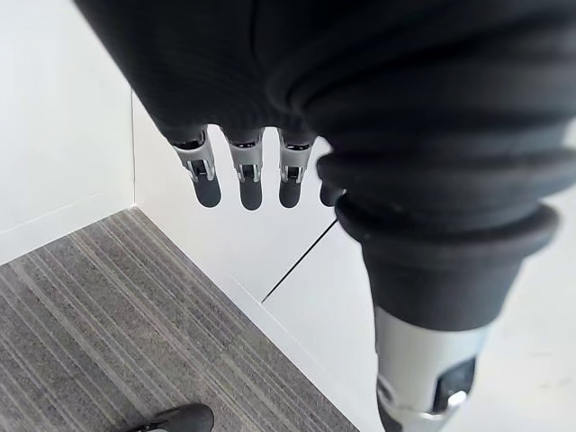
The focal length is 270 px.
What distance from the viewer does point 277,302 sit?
0.58 m

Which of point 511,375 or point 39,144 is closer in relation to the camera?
point 511,375

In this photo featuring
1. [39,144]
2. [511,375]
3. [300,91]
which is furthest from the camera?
[39,144]

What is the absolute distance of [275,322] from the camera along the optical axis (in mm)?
636

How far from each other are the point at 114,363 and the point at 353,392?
51.1 cm

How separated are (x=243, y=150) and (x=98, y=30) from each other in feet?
0.31

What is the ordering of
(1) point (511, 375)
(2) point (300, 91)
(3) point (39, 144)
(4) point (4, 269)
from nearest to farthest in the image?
(2) point (300, 91), (1) point (511, 375), (3) point (39, 144), (4) point (4, 269)

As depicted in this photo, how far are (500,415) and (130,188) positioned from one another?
2.791ft

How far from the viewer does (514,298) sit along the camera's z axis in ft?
0.88

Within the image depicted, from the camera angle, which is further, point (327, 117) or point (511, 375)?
point (511, 375)

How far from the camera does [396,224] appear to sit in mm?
61

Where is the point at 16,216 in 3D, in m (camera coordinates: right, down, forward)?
(-0.518, -0.011, 0.505)

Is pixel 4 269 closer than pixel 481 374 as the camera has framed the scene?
No

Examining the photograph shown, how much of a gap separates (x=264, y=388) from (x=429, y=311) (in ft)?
2.33

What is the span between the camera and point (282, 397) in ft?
2.16

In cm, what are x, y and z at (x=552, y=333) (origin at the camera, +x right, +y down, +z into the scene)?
(25.2, 10.9, 26.7)

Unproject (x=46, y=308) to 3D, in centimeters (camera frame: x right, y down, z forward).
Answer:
(-53.6, 18.5, 58.5)

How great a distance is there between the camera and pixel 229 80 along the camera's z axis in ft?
0.22

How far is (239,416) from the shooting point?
0.61 m

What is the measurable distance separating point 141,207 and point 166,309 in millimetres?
288

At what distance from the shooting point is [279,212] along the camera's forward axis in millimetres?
421

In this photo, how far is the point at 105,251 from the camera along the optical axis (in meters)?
0.68

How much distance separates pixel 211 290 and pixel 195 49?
28.66 inches
